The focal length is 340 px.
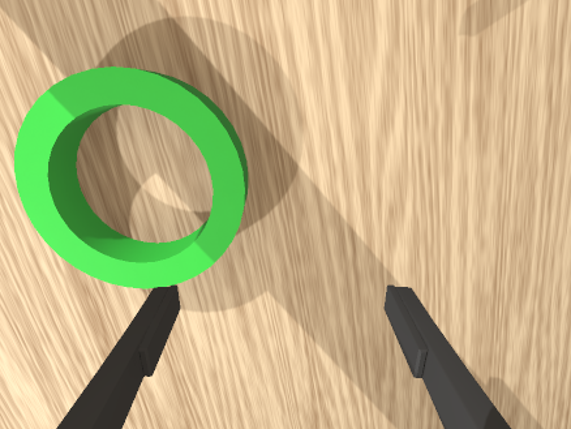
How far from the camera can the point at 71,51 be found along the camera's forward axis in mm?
158

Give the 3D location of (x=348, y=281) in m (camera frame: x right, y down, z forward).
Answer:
(0.037, 0.039, 0.205)

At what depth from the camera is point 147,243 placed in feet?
0.627

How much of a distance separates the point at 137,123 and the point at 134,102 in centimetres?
2.8

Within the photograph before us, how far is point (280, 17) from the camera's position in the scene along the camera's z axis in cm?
15.7

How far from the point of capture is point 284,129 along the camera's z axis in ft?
0.570

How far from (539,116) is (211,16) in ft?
0.551

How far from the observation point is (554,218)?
19.5 cm

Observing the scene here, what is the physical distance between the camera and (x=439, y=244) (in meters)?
0.198

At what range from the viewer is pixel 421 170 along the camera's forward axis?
18.3cm

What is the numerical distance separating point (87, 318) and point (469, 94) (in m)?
0.249

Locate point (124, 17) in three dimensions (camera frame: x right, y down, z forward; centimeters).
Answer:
(-7.4, -9.1, 15.4)

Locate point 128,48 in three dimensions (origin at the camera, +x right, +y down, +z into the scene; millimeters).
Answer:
(-74, -78, 159)

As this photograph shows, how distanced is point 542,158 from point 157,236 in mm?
211

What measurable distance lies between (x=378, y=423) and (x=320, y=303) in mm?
108

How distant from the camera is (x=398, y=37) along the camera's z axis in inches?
6.35

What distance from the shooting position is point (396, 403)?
238 mm
